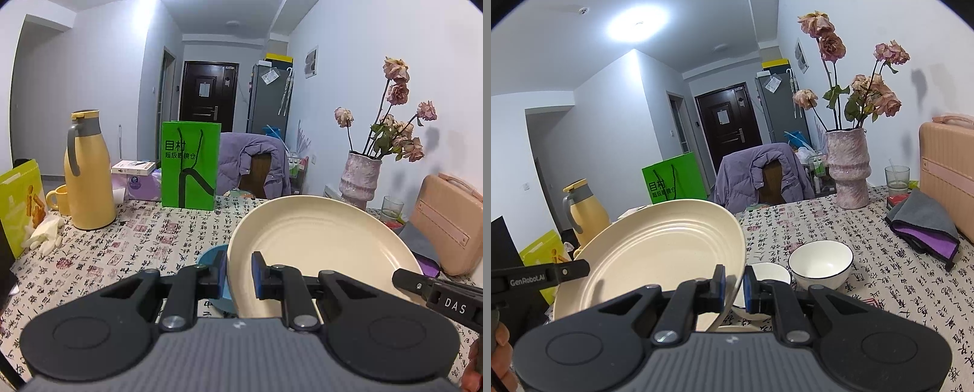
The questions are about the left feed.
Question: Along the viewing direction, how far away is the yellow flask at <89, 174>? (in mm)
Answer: 475 millimeters

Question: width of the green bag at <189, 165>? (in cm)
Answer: 17.8 centimeters

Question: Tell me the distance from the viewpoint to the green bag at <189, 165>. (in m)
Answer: 0.675 meters

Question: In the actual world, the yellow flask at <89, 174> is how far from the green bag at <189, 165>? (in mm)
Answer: 305 millimeters

